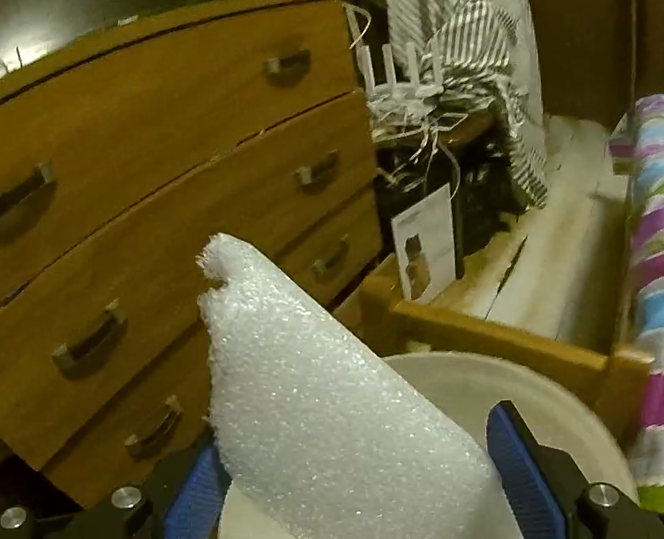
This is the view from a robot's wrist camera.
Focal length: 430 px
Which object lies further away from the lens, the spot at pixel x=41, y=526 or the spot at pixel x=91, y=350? the spot at pixel x=91, y=350
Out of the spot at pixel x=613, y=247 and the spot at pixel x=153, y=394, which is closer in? the spot at pixel x=153, y=394
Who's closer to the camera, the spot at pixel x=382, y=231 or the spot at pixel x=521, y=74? the spot at pixel x=382, y=231
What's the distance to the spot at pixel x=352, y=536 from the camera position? 84 millimeters
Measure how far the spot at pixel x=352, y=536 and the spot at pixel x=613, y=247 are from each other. 1409 millimeters
